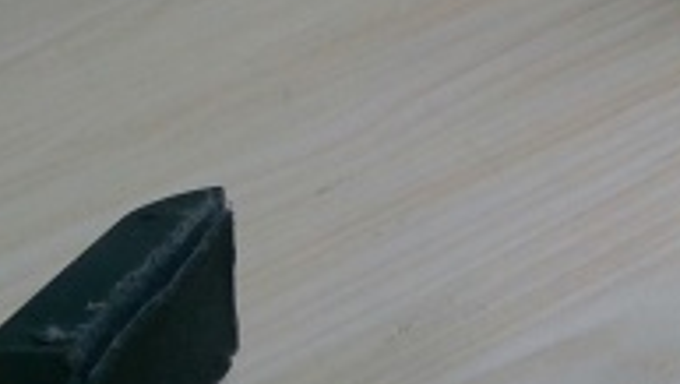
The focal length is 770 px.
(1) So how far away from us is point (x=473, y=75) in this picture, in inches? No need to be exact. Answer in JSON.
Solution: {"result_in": 10}
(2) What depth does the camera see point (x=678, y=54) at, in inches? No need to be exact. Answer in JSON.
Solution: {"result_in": 10}
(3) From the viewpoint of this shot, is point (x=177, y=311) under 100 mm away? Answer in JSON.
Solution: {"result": true}
